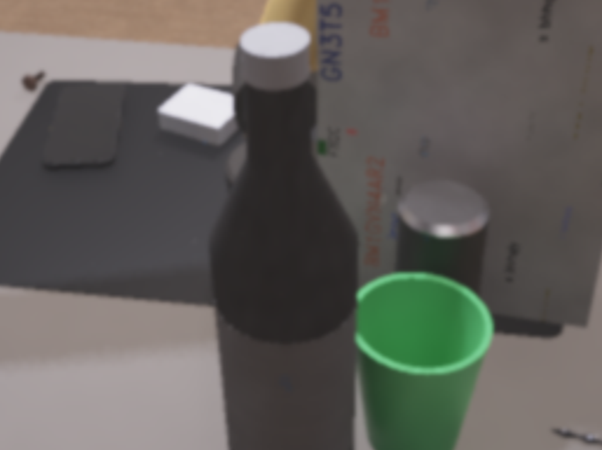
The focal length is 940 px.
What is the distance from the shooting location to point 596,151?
603mm

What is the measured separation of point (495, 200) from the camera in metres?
0.642

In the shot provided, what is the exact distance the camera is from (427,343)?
0.615 m

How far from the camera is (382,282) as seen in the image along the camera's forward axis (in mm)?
587

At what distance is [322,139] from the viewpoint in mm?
641

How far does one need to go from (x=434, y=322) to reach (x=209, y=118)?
352 mm

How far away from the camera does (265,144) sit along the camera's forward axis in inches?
16.93

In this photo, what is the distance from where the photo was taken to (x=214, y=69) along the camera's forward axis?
0.989 m

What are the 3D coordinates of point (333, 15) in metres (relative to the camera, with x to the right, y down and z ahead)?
(0.020, -0.129, 0.580)

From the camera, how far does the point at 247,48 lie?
40.6 cm

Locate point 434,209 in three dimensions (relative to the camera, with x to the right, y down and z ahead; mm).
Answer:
(79, -10, 585)

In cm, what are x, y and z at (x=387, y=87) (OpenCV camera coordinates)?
(5.4, -8.7, 60.5)

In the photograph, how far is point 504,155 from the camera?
2.031 ft
